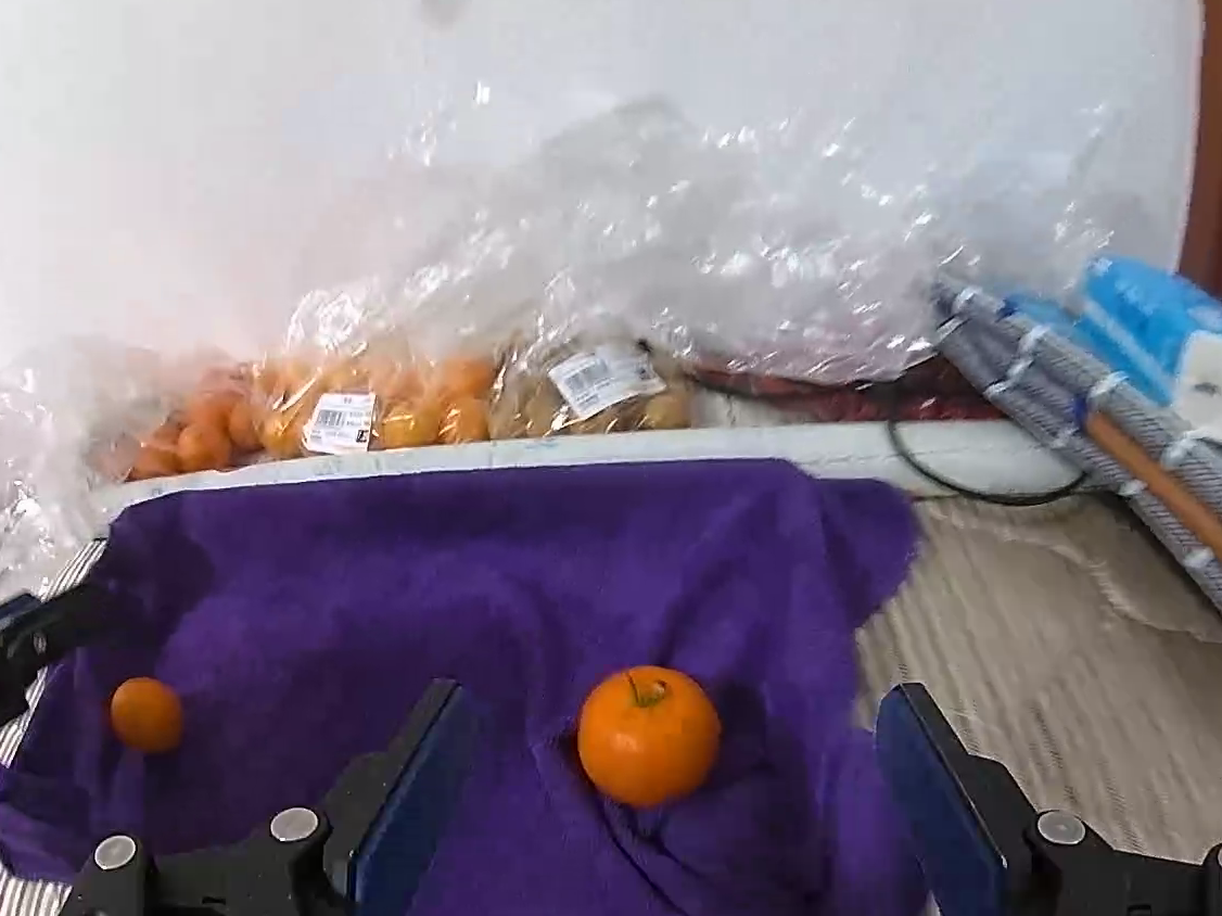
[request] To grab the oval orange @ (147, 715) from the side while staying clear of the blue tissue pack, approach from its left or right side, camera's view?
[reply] left
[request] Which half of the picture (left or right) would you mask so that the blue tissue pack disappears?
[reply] right
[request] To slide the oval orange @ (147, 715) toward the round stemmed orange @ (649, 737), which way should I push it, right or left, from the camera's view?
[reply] right
